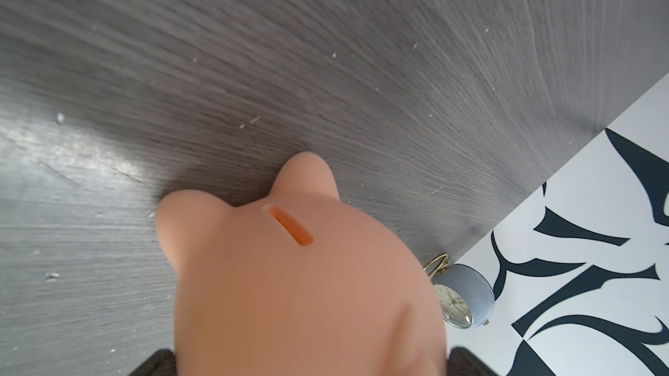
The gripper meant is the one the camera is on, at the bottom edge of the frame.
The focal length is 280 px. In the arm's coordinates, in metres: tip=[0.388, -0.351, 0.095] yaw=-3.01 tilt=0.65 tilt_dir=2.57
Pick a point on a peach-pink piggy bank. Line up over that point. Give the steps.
Peach-pink piggy bank: at (310, 334)
Going straight down, the gripper lands at: (227, 206)
Gap right in the picture: about 0.002 m
Gap up in the picture: about 0.026 m (measured in the arm's xy plane; from this camera angle, the point appears below the landing spot)
Picture right, in the arm's axes = (cos(yaw), sin(yaw)) = (cos(-3.01), sin(-3.01)) = (-0.991, -0.131)
Picture up, in the arm's axes = (-sin(yaw), cos(yaw)) = (0.131, -0.991)
Move = gap right * picture right + gap up * picture up = 0.002 * (-0.991, -0.131) + 0.026 * (0.131, -0.991) = (0.001, -0.026) m
Goal = tip + move = (0.388, -0.351) + (0.001, -0.026) = (0.389, -0.377) m
Length of the move = sqrt(0.001^2 + (-0.026)^2) = 0.026 m
Lined up before moving (within 0.02 m)? 0.026 >= 0.02, so no
